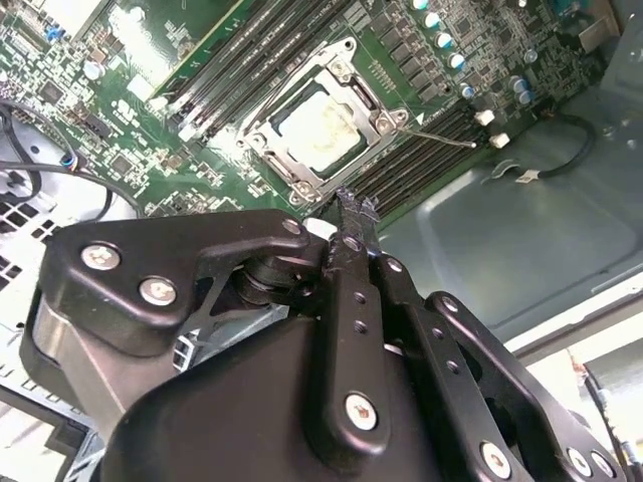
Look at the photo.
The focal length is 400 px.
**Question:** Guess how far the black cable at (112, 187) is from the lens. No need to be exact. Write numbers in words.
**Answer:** Twenty-eight centimetres.

